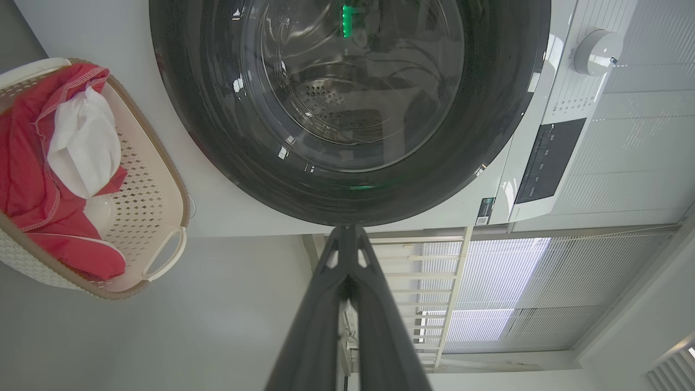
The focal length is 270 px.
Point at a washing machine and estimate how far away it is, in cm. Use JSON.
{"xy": [389, 114], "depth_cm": 41.2}
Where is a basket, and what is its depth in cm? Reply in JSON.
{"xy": [150, 200], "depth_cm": 46.9}
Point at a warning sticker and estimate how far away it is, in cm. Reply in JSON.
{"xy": [488, 201], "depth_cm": 47.7}
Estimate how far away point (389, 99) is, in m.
0.405
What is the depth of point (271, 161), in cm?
42.0
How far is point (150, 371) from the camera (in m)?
0.528
